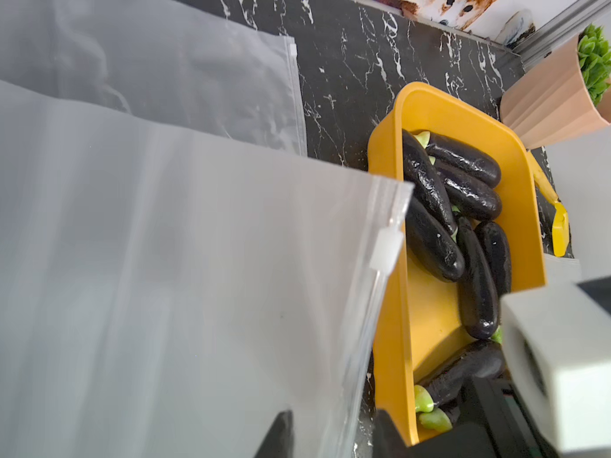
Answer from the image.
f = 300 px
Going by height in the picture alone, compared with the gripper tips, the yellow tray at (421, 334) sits higher.
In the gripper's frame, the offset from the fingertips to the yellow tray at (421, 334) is 10.2cm right, 14.2cm down and 20.8cm forward.
